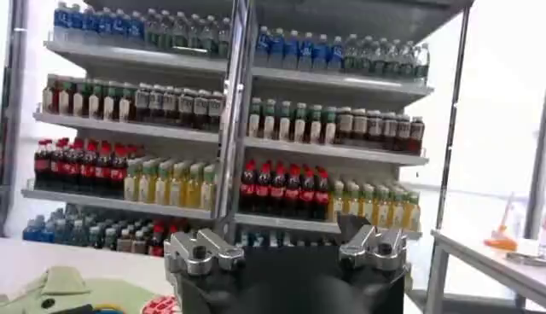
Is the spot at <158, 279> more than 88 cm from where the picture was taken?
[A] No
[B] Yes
A
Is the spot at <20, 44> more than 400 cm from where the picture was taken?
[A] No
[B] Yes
A
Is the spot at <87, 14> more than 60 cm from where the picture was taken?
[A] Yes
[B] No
A
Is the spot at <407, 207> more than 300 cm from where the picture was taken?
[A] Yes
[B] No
B
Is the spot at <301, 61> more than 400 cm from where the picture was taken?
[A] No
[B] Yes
A
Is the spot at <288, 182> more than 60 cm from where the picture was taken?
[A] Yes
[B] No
A
